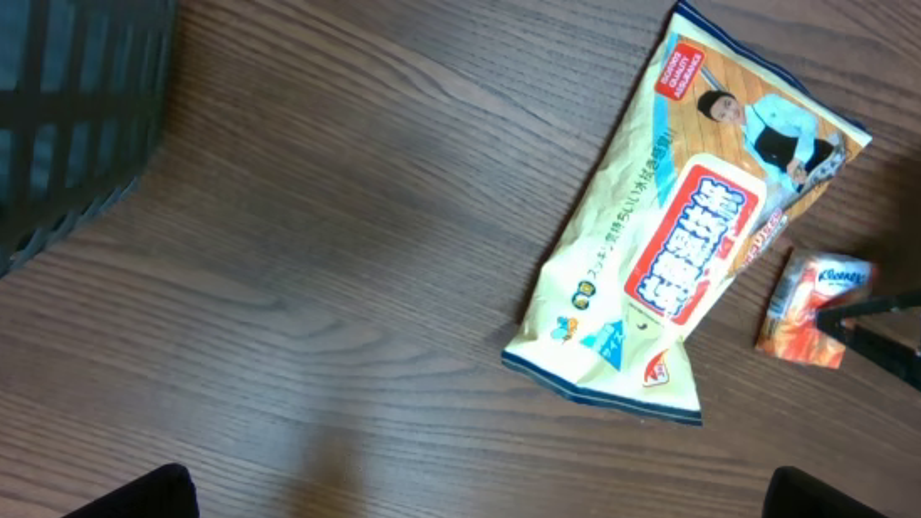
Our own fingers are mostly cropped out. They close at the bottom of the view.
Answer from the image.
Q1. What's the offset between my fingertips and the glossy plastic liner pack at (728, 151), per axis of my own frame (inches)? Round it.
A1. 6 inches right, 1 inch up and 9 inches forward, relative to the hand.

